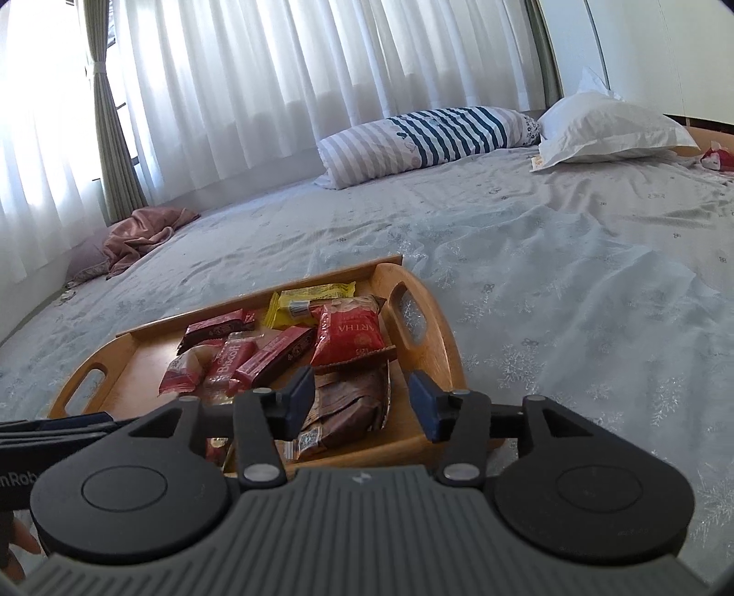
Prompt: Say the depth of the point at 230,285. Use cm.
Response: 48 centimetres

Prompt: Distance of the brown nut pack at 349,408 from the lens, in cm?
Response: 18 centimetres

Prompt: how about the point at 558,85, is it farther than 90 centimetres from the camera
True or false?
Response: True

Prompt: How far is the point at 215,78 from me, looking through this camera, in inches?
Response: 52 inches

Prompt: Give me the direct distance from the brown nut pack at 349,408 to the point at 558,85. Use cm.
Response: 187 centimetres

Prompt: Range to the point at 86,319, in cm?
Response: 55 centimetres

